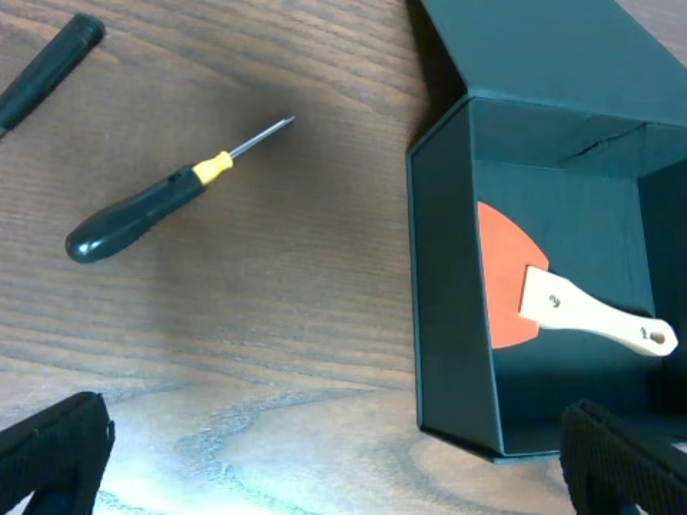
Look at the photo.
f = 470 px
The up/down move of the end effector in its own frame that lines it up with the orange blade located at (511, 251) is 5.9 cm down.
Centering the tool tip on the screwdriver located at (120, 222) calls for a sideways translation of 11.4 cm left.
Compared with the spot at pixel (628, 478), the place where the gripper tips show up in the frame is higher.
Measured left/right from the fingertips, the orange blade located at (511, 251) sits 11.6 cm right.
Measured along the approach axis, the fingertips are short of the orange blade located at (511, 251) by 21.0 cm.
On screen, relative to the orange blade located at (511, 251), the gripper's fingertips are lower.
